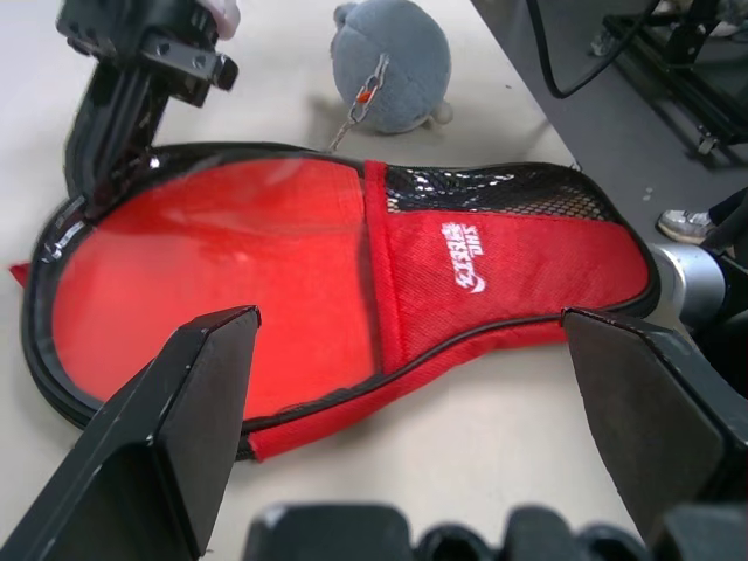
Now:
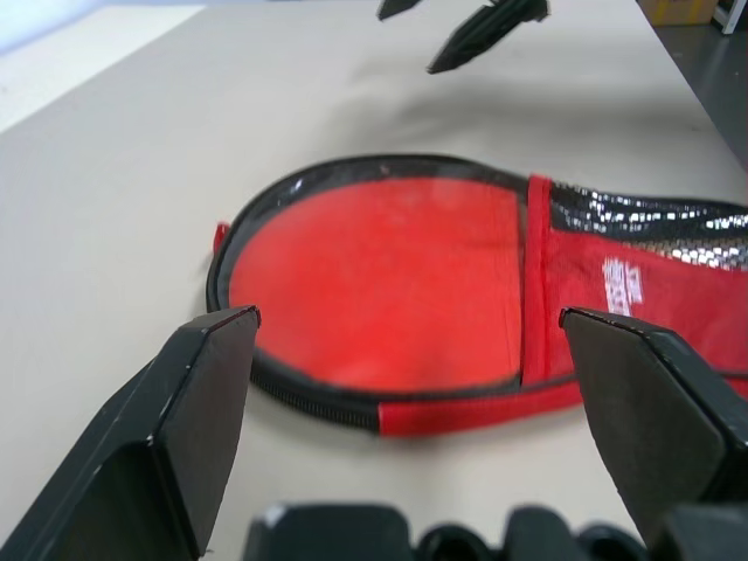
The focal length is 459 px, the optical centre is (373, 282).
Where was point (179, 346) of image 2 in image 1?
on the gripper
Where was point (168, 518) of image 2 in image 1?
on the gripper
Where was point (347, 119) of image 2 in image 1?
hidden
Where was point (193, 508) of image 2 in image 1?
on the gripper
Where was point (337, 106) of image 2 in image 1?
hidden
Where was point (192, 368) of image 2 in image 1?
on the gripper
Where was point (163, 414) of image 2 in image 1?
on the gripper
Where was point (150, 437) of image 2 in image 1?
on the gripper
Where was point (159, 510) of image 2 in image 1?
on the gripper
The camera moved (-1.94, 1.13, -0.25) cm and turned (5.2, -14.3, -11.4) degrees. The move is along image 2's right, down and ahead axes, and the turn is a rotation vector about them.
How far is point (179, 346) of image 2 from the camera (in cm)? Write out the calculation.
In image 1: it moves with the camera, so can't triangulate
Estimated depth ≈ 7.2 cm
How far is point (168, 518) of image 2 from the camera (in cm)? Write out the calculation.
In image 1: it moves with the camera, so can't triangulate
Estimated depth ≈ 6.3 cm
